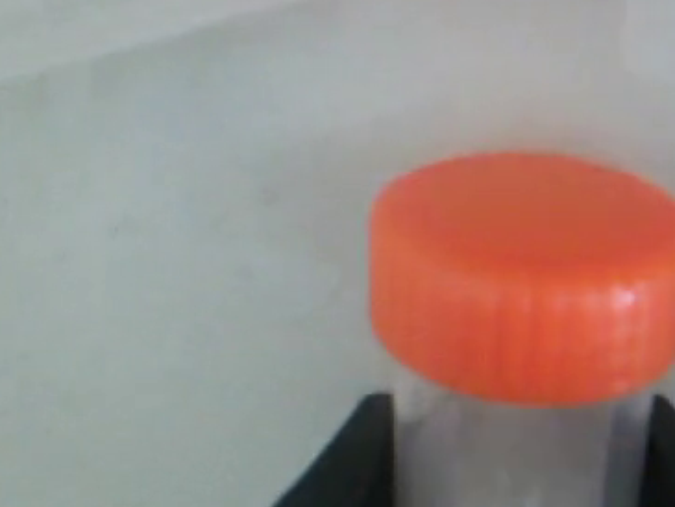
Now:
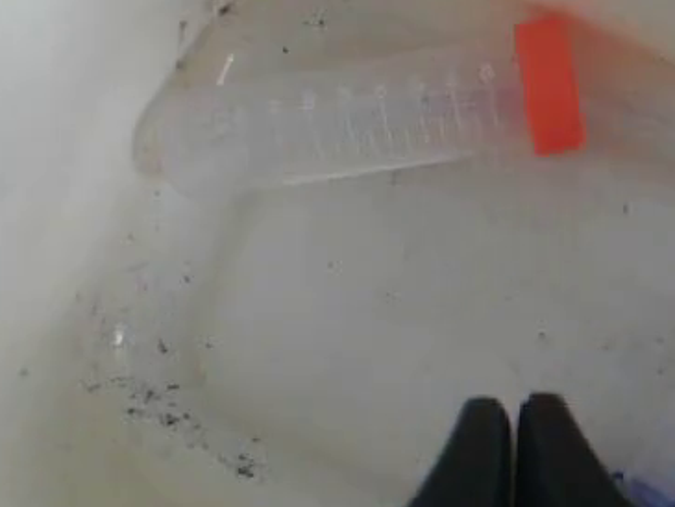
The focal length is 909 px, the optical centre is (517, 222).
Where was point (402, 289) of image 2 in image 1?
[264, 273]
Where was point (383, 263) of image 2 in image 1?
[217, 229]
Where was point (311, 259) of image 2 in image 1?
[76, 237]
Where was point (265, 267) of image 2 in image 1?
out of view
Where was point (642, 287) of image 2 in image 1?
out of view
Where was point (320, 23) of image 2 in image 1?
out of view
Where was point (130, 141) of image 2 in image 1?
out of view
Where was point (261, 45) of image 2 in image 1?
out of view
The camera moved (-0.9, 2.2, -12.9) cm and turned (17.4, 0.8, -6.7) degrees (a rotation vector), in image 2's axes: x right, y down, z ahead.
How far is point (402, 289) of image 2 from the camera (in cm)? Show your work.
In image 1: (264, 273)
Lens distortion: small
Corrected for the turn = (264, 273) rotated by (-17.4, -0.8, 6.7) degrees = (213, 530)
Shift in y = 530 − 289 = 241 px
Pixels from centre = 530 − 222 = 308 px
Depth = (focal length × move down − pixels from centre × move ahead) ÷ shift = (909 × 2.2 − 308 × (-12.9)) ÷ 241 = (1999.8 − (-3973.2)) ÷ 241 = 5973 ÷ 241 = 24.8 cm
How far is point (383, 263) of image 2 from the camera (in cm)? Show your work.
In image 1: (217, 229)
Lens distortion: small
Corrected for the turn = (217, 229) rotated by (-17.4, -0.8, 6.7) degrees = (174, 476)
Shift in y = 476 − 263 = 213 px
Pixels from centre = 476 − 222 = 254 px
Depth = (focal length × move down − pixels from centre × move ahead) ÷ shift = (909 × 2.2 − 254 × (-12.9)) ÷ 213 = (1999.8 − (-3276.6)) ÷ 213 = 5276.4 ÷ 213 = 24.8 cm
